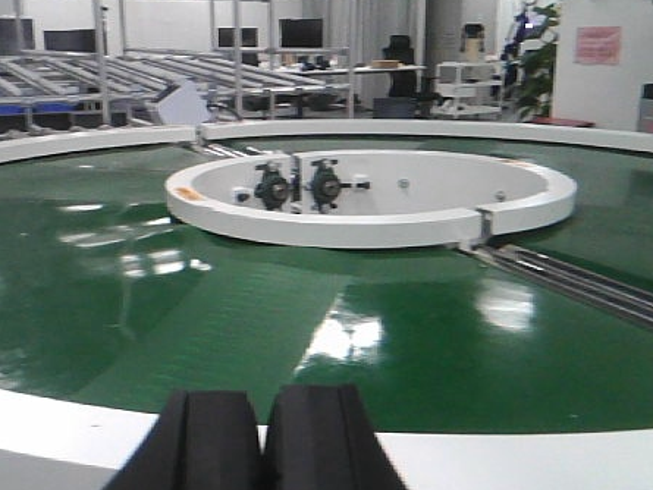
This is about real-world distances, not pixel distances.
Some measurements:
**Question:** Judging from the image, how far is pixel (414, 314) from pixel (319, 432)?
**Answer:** Approx. 58.9 centimeters.

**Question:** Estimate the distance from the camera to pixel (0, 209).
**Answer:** Approx. 106.4 centimeters.

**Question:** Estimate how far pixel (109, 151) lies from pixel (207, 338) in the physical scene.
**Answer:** Approx. 108.7 centimeters.

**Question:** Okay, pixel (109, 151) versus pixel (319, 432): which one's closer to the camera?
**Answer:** Pixel (319, 432).

